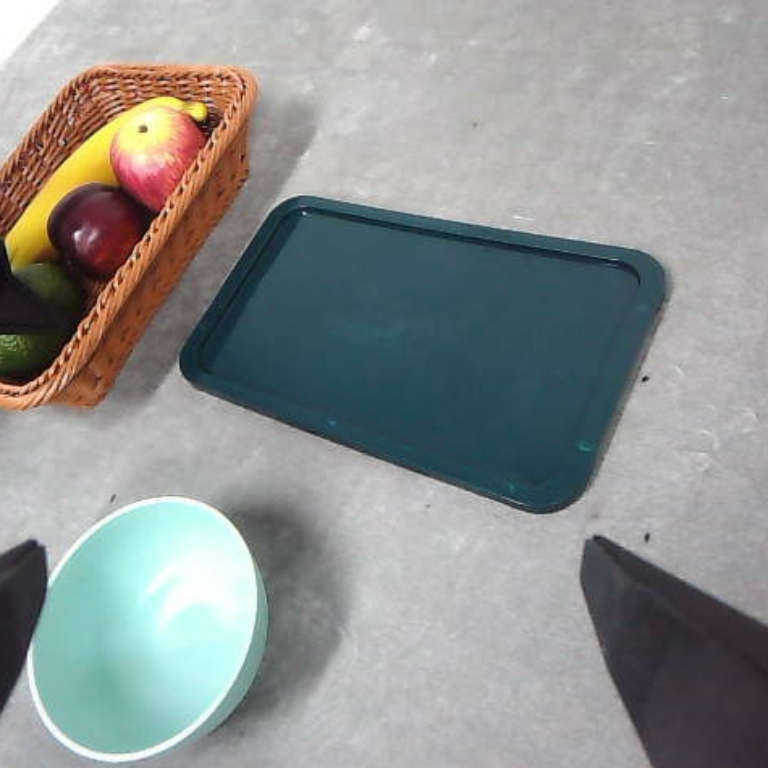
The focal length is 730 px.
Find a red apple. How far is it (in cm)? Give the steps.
Location: (157, 154)
Edge pixels: (124, 190), (180, 108)
Size in the image = √((180 − 124)² + (190 − 108)²) = 99 px
Actual size ≈ 6.9 cm
Distance = focal length × actual size ÷ size in the image = 730 × 6.9 ÷ 99 = 50.9 cm
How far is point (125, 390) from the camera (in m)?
0.50
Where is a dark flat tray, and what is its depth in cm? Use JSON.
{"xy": [422, 346], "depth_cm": 42.7}
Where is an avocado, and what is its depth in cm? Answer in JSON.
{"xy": [28, 343], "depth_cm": 47.1}
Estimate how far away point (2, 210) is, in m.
0.57
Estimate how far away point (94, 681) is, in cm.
35.3
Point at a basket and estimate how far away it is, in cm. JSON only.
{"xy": [147, 261], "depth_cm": 45.9}
